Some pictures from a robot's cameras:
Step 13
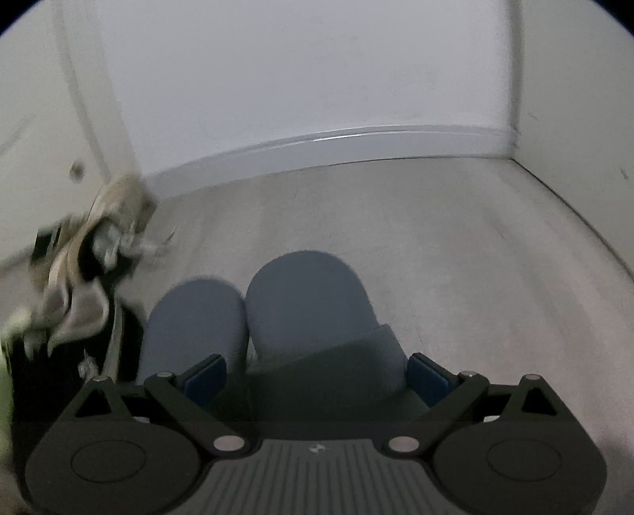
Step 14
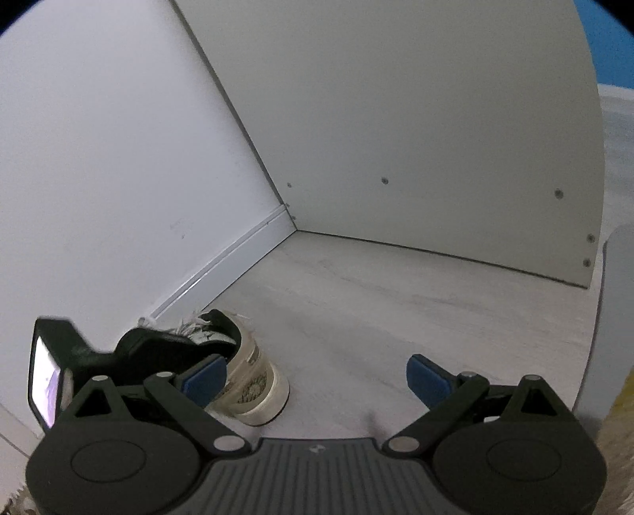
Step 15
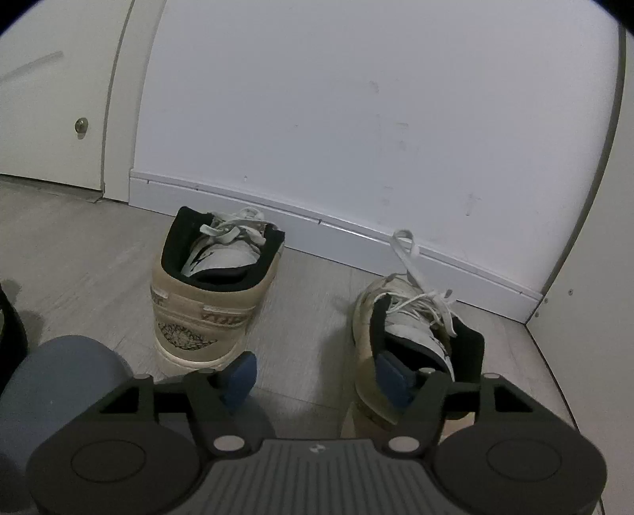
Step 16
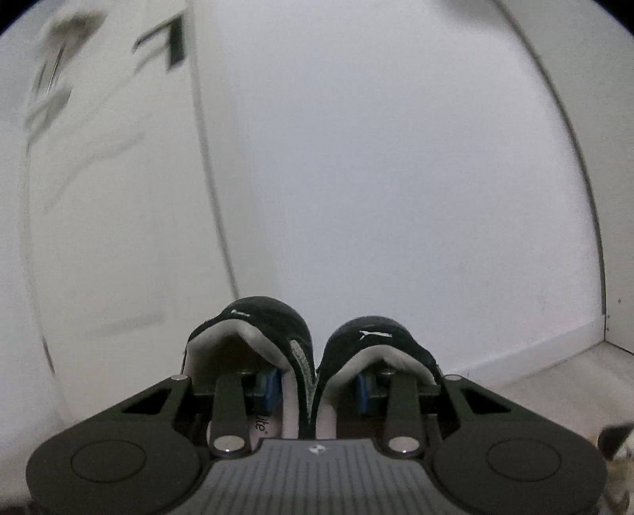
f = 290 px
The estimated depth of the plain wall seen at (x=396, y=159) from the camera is 539 millimeters.
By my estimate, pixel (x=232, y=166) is 589 millimeters from the camera.
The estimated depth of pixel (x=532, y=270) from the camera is 515 millimeters.
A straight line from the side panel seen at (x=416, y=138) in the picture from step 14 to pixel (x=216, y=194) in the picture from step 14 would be 383 millimeters long.
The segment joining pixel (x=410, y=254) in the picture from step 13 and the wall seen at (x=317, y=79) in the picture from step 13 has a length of 328 millimeters.
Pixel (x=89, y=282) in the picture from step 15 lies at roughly 262 millimeters from the camera.
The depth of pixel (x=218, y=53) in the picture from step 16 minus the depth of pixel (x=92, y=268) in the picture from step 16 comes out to -112 millimeters.
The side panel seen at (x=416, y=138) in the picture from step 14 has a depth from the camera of 288 millimeters.
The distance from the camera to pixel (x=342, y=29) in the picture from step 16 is 513 millimeters.
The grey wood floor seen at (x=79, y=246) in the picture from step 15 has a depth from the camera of 309 millimeters.
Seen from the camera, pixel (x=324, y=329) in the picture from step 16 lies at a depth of 597 millimeters.
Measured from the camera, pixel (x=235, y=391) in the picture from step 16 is 76 millimeters away.
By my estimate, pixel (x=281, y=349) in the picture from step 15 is 273 millimeters from the camera.
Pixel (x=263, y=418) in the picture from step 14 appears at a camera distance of 279 millimeters.
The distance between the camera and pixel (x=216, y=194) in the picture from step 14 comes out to 518 millimeters.
